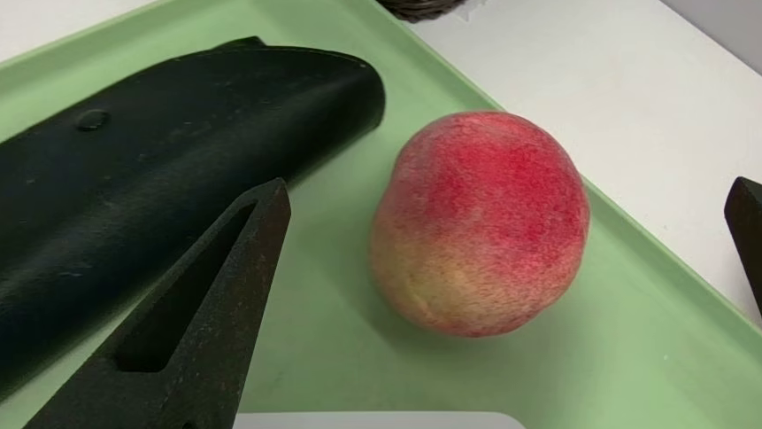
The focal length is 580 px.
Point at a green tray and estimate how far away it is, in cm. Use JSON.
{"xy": [638, 378], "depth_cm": 21.8}
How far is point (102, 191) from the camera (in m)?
0.170
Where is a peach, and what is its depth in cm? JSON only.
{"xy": [481, 221], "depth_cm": 16.1}
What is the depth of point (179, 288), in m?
0.086
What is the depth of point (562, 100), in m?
0.291
